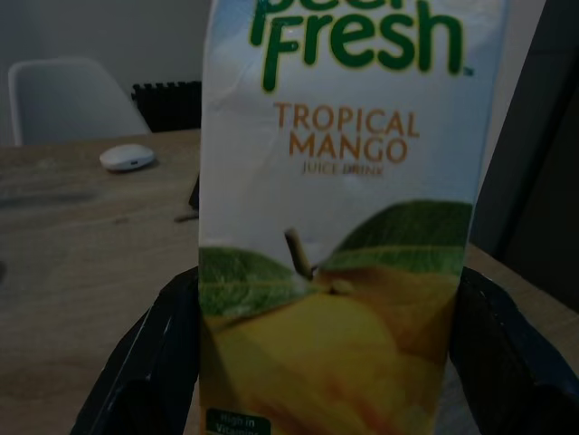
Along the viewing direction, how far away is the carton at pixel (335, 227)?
3.0 inches

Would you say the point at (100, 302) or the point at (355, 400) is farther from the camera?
the point at (100, 302)

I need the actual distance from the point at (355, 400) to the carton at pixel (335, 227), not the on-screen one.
1.6 inches

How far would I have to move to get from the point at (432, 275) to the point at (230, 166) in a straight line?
1.9 inches

